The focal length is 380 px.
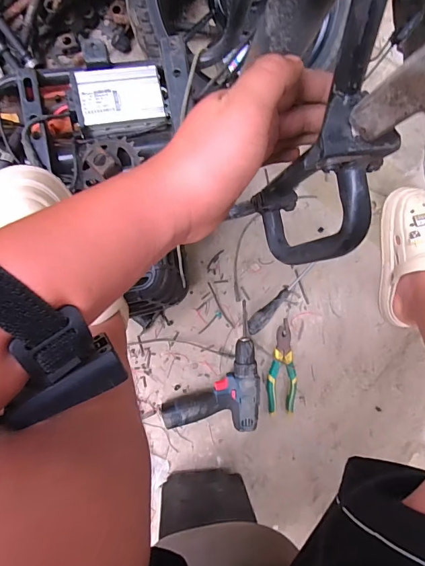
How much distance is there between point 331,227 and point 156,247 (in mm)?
621

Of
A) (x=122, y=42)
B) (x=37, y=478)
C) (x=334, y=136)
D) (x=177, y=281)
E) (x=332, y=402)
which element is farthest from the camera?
(x=332, y=402)

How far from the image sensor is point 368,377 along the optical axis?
0.802 m

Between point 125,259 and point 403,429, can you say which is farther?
point 403,429

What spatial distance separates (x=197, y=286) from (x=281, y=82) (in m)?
0.567

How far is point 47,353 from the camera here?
0.597 ft

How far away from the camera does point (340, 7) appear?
2.115ft

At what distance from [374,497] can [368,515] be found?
0.019m

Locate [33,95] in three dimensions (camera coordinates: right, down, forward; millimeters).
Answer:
(-212, -223, 445)

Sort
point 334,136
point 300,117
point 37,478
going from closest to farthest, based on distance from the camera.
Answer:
point 37,478
point 334,136
point 300,117

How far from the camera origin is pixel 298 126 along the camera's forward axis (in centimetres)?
26.1

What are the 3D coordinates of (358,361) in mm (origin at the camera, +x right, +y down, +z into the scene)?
(309, 168, 795)

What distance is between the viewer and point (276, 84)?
0.201 metres

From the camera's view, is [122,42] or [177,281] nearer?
[177,281]

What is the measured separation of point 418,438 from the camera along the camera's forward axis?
32.16 inches

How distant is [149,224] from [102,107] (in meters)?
0.320

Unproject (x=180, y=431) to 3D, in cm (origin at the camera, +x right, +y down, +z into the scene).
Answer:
(-6.6, 30.6, 77.2)

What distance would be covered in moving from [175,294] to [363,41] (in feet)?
1.528

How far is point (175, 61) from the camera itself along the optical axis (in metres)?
0.455

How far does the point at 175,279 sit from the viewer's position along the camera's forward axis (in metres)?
0.596

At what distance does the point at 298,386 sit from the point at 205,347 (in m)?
0.216

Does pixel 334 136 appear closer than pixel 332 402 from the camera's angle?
Yes

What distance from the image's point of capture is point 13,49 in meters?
0.656
